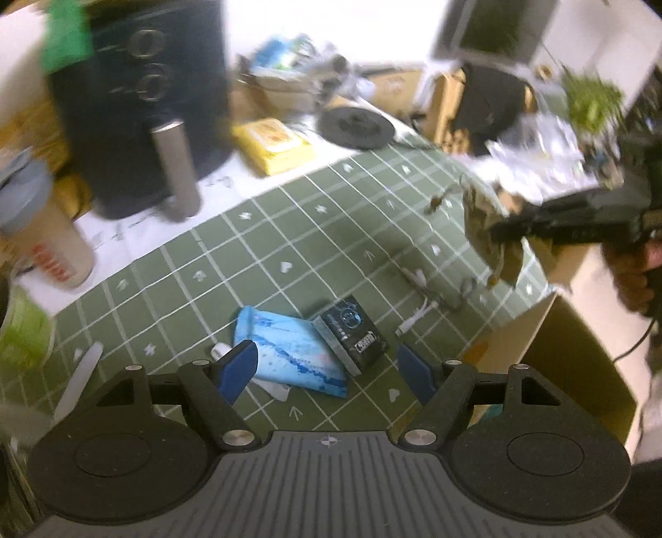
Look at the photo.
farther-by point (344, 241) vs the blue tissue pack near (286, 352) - 10 centimetres.
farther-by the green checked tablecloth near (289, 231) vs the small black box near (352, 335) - 10 centimetres.
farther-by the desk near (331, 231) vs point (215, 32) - 15 centimetres.
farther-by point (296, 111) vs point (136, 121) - 24 centimetres.
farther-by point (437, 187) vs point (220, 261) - 13 centimetres.
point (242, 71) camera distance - 40 centimetres.
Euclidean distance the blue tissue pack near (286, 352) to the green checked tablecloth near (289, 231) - 17 centimetres.
